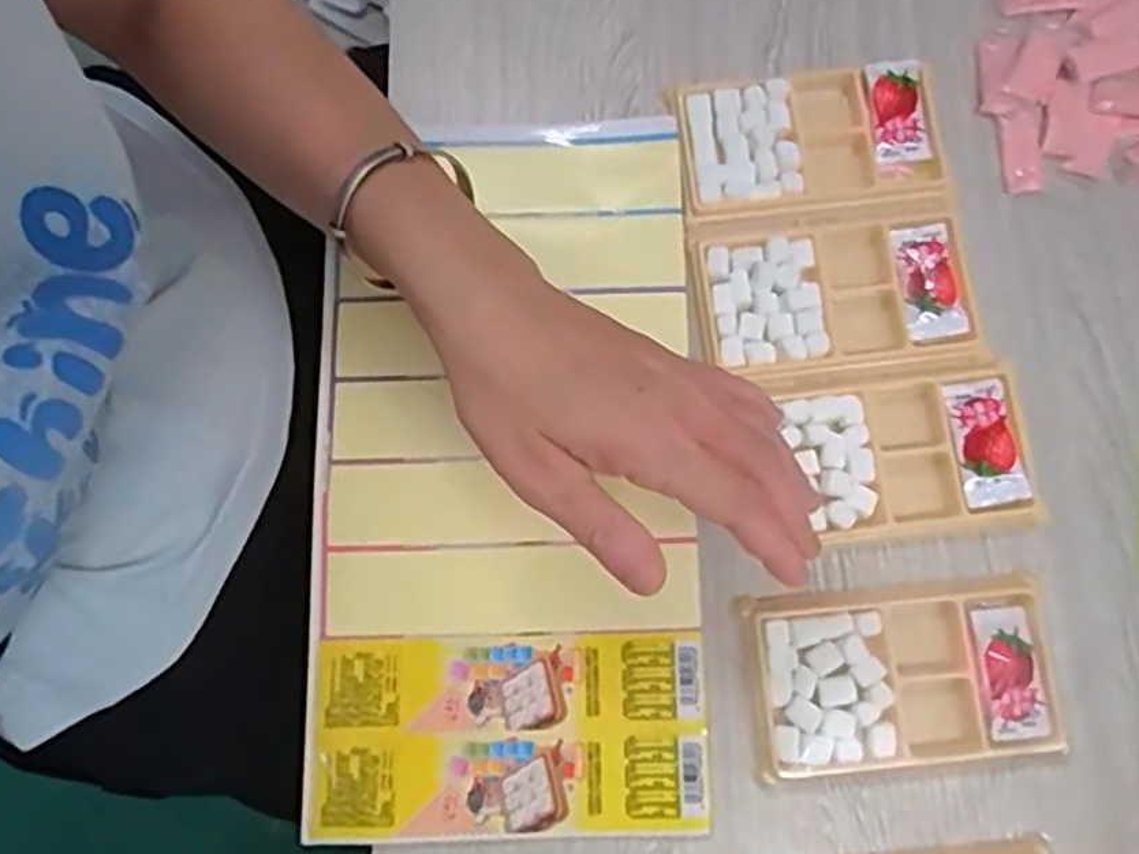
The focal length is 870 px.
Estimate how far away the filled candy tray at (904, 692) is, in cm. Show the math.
Opposite edges: (754, 692), (1048, 663)
Real span: about 12.8 cm
Span in the image = sqrt((1048 - 754)^2 + (692 - 663)^2) = 295 px
Distance = focal length * real span / span in the image = 870 * 12.8 / 295 = 37.7 cm
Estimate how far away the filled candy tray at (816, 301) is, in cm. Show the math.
Opposite edges: (694, 304), (966, 278)
Real span: about 13.1 cm
Span in the image = sqrt((966 - 694)^2 + (304 - 278)^2) = 273 px
Distance = focal length * real span / span in the image = 870 * 13.1 / 273 = 41.7 cm
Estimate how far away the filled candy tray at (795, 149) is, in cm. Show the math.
Opposite edges: (683, 156), (934, 126)
Real span: about 12.6 cm
Span in the image = sqrt((934 - 683)^2 + (156 - 126)^2) = 253 px
Distance = focal length * real span / span in the image = 870 * 12.6 / 253 = 43.3 cm
